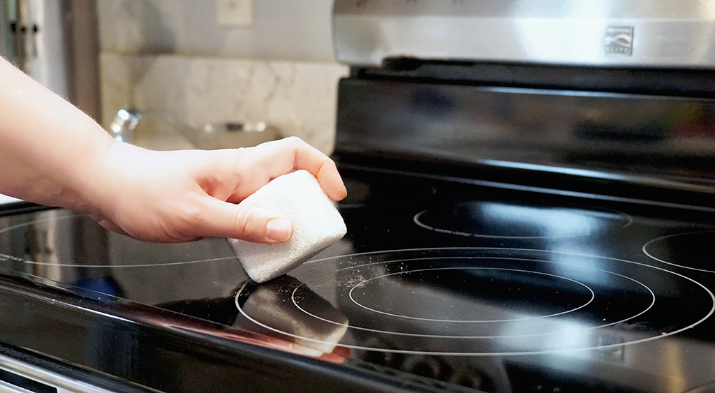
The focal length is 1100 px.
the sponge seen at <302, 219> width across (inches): 2.4
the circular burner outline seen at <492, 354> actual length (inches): 10.7
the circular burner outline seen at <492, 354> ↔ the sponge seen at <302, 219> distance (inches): 7.2
